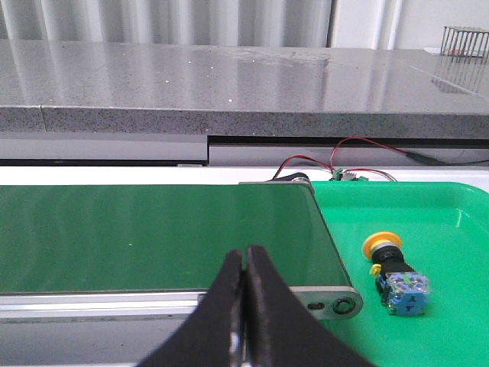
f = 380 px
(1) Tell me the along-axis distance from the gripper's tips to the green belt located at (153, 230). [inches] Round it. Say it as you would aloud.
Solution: seven inches
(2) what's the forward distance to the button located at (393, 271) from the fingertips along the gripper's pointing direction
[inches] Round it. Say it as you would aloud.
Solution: seven inches
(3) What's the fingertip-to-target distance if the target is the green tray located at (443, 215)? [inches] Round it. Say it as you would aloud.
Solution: seventeen inches
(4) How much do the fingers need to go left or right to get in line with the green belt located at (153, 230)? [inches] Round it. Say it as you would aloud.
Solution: three inches left
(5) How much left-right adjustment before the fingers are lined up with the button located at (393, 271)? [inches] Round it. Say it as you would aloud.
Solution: five inches right
